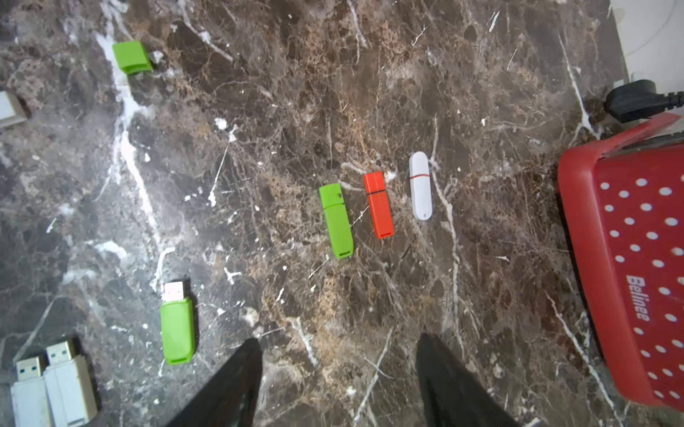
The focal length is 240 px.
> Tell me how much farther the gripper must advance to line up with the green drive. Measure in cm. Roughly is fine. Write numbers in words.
six centimetres
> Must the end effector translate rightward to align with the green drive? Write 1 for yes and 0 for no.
0
